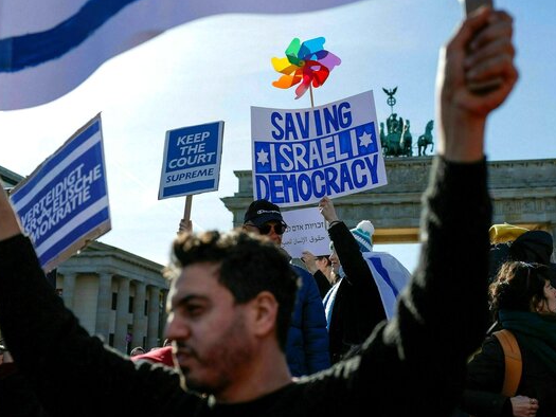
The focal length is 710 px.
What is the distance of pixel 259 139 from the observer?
22.4 ft

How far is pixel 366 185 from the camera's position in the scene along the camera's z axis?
6.36 meters

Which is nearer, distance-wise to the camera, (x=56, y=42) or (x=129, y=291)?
(x=56, y=42)

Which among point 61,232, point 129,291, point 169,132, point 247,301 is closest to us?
point 247,301

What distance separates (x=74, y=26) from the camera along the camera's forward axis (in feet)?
8.03

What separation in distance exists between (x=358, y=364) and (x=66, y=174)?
7.50 ft

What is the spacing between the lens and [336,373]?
5.46 feet

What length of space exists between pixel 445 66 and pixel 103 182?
7.09 ft

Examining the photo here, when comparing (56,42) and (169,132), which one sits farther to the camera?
(169,132)

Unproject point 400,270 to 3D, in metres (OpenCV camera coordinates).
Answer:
(0.84, 0.42, 4.84)

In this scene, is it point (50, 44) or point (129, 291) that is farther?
point (129, 291)

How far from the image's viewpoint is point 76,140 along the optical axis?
3.51 metres

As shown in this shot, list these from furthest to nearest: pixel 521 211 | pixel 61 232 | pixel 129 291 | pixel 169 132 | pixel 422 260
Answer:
pixel 129 291 → pixel 521 211 → pixel 169 132 → pixel 61 232 → pixel 422 260

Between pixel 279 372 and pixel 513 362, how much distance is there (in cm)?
218

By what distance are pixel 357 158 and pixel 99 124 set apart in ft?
11.3

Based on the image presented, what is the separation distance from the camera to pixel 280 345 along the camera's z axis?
1813 mm

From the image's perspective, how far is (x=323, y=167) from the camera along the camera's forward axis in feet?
21.5

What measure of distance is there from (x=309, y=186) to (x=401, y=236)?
131 feet

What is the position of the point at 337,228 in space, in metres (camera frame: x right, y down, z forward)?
(0.36, 0.12, 4.34)

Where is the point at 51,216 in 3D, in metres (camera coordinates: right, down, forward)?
(-1.06, 0.04, 3.39)

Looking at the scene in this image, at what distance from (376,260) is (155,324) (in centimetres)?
7249

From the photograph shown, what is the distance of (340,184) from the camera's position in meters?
6.41

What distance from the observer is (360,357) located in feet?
5.25
